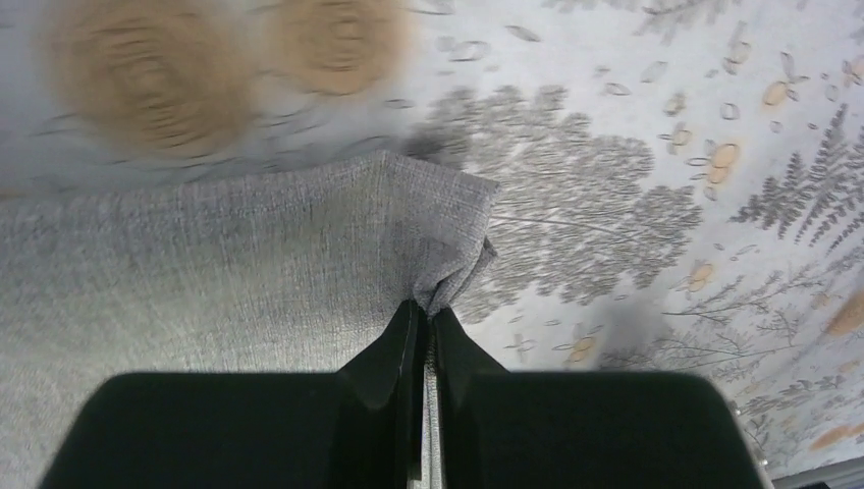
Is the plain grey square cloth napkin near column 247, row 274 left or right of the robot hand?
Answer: left
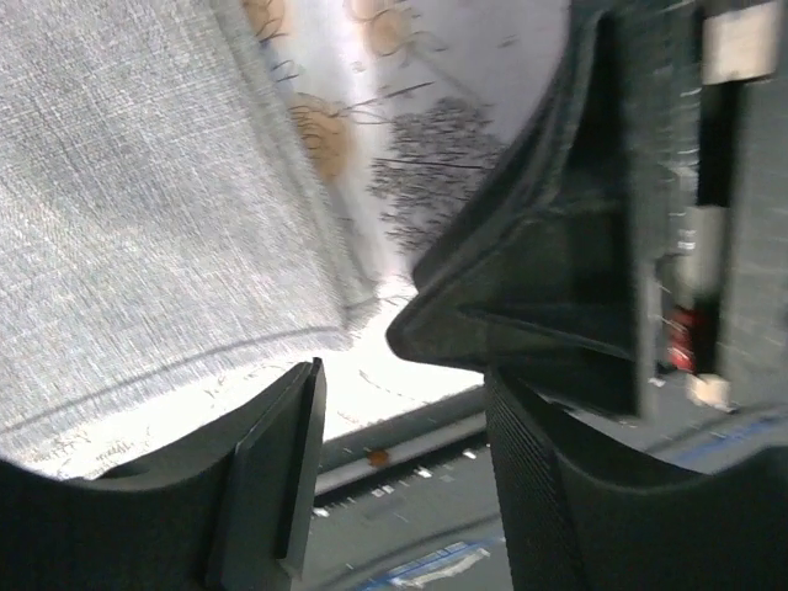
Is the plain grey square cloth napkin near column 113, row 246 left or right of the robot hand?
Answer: left
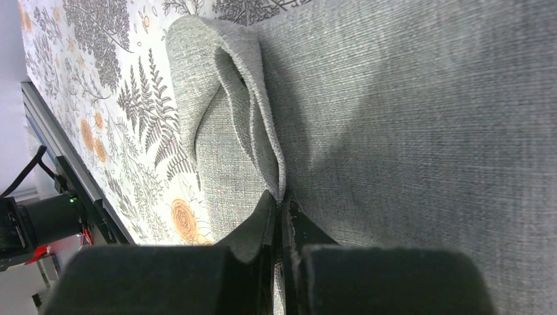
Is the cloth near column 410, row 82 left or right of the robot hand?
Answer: right
